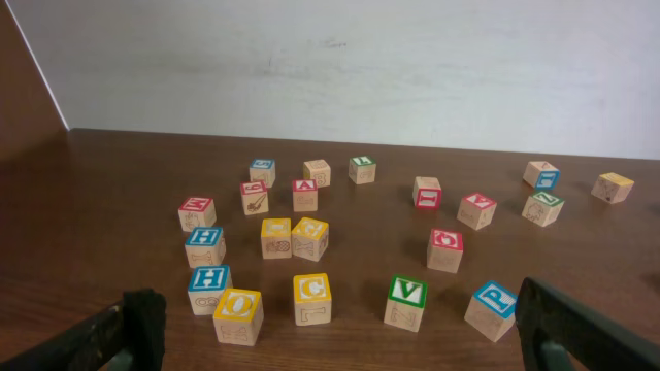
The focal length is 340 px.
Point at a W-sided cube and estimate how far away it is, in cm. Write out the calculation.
Location: (406, 298)
Opposite edges: (400, 327), (412, 279)
Apparent span = √((412 - 400)² + (327 - 279)²) = 49 px
True span ≈ 4.1 cm
Depth = focal length · true span / apparent span = 340 · 4.1 / 49 = 28.4 cm
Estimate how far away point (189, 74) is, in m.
0.59
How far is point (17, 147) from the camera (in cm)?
57.2
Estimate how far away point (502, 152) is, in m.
0.61
